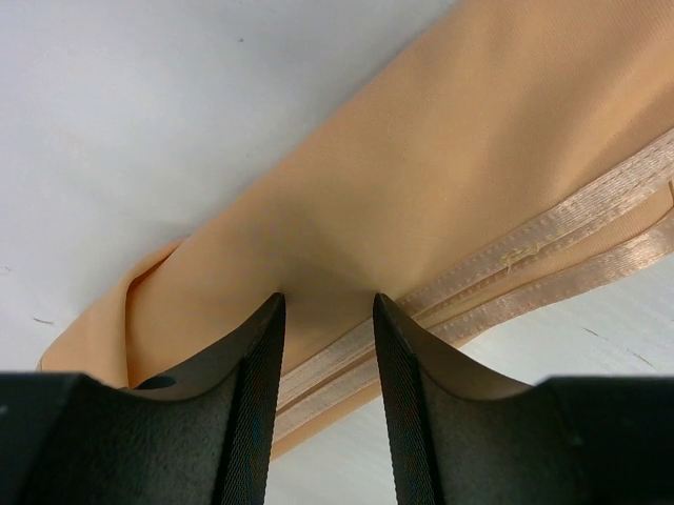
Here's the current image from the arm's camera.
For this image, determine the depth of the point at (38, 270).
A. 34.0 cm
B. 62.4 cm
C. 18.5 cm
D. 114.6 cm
C
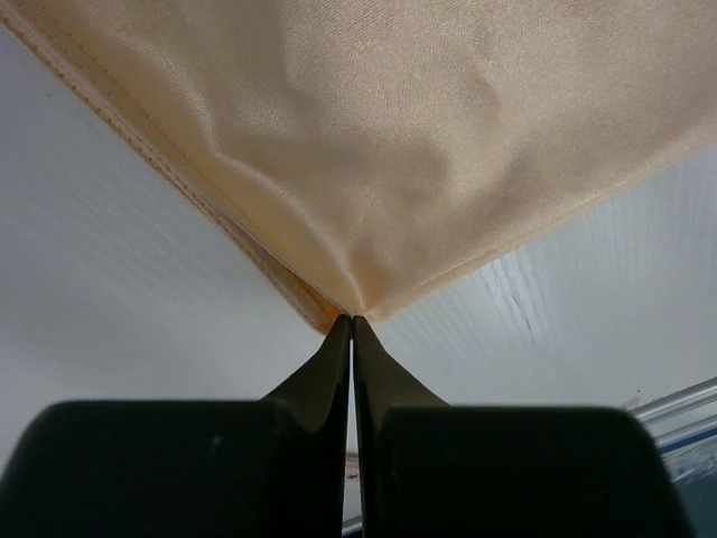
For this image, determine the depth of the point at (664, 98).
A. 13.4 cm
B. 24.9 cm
A
